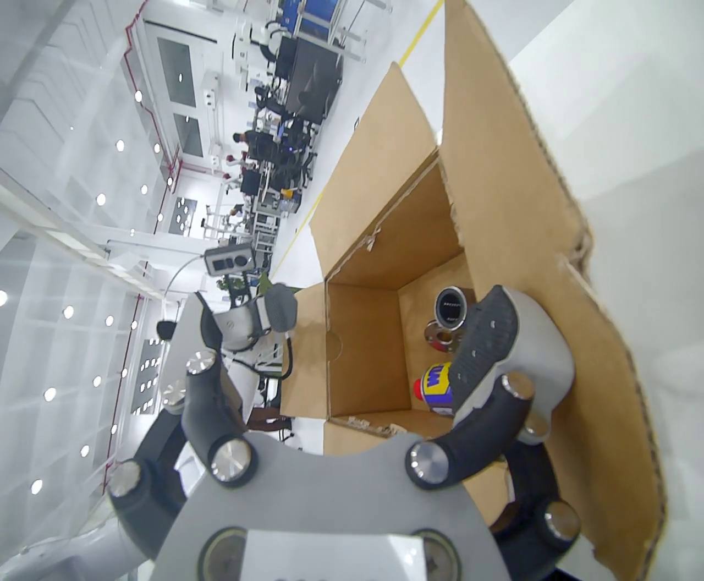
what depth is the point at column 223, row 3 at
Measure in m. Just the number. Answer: 3.85
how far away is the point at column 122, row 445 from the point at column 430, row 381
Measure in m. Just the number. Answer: 7.74
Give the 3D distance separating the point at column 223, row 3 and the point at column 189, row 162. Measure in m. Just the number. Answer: 3.42
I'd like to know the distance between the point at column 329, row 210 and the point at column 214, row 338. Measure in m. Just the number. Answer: 0.37
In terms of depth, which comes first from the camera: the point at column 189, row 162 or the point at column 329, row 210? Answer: point at column 329, row 210
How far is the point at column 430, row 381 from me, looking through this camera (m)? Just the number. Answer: 0.33
